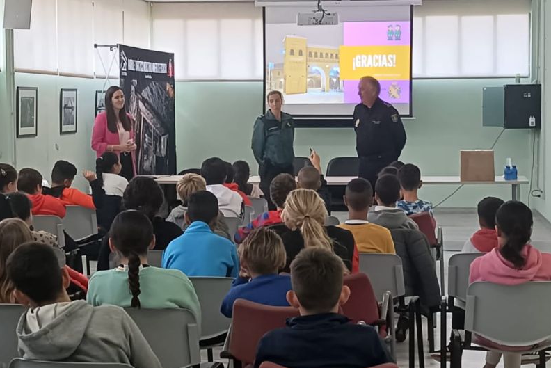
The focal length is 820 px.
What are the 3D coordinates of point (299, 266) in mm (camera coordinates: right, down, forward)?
(70, 243, 2410)

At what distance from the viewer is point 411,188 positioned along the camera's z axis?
5.62 metres

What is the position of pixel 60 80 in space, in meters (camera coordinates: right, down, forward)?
(-2.42, -1.17, 9.23)

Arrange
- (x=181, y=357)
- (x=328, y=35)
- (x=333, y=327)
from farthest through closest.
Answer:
(x=328, y=35), (x=181, y=357), (x=333, y=327)

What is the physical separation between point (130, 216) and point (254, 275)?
56 cm

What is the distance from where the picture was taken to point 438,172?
12001 mm

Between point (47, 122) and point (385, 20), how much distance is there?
497 centimetres

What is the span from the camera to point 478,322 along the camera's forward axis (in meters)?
3.65

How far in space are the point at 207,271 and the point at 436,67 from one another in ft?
28.1

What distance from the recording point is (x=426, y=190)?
39.6 feet

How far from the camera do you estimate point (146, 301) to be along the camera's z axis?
121 inches

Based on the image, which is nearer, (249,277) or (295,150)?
(249,277)

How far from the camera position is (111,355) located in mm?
2462

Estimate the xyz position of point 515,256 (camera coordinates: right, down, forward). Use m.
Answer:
(1.08, 0.33, 3.71)

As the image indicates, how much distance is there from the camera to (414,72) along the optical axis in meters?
11.9

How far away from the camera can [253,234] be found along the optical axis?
3.18 meters

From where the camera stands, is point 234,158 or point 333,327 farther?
point 234,158

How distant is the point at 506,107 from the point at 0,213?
8.40 meters

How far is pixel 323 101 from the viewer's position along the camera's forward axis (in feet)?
38.3

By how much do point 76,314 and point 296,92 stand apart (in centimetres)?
950

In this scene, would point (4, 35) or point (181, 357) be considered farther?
point (4, 35)

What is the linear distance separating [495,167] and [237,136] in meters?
3.82

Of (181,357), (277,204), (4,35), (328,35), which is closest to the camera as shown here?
(181,357)
